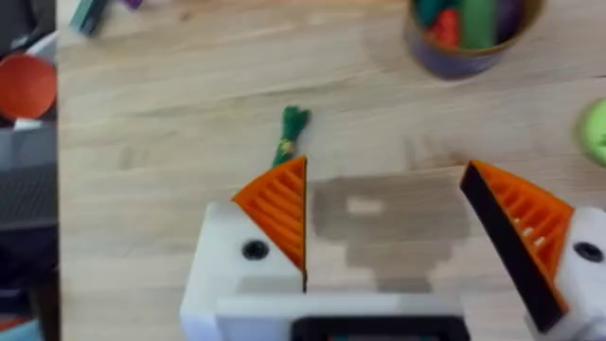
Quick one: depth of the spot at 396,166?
~46.8 centimetres
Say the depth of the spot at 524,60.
~46.3 centimetres
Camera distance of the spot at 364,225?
~46.0 centimetres
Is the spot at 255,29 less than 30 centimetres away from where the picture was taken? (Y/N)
N
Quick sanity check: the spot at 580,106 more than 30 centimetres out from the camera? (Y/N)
Y
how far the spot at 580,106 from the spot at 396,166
~23.9 centimetres
